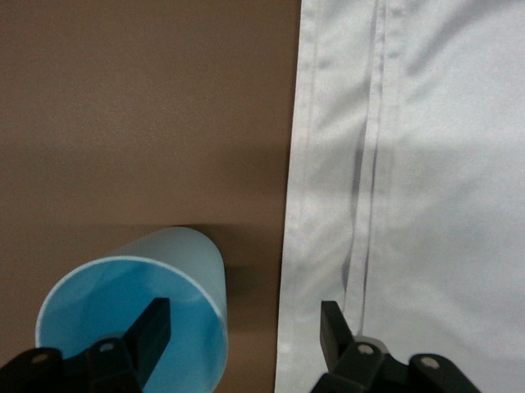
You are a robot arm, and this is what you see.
Q: Where's the cloth at [405, 227] relative to you, gripper frame, all three ways?
A. right: 10.1 cm, down: 4.1 cm, forward: 4.4 cm
B. left: 10.1 cm, up: 4.1 cm, forward: 4.4 cm
C. left: 10.1 cm, down: 4.1 cm, forward: 4.4 cm
D. right: 10.1 cm, up: 4.1 cm, forward: 4.4 cm
A: D. right: 10.1 cm, up: 4.1 cm, forward: 4.4 cm
Q: Say how the jaws should travel, in their own frame, to arrive at the blue cup at [175, 264].
A. left: 2.5 cm, up: 4.0 cm, back: 3.5 cm
B. left: 2.5 cm, down: 4.0 cm, back: 3.5 cm
C. right: 2.5 cm, up: 4.0 cm, back: 3.5 cm
D. right: 2.5 cm, down: 4.0 cm, back: 3.5 cm
A: A. left: 2.5 cm, up: 4.0 cm, back: 3.5 cm
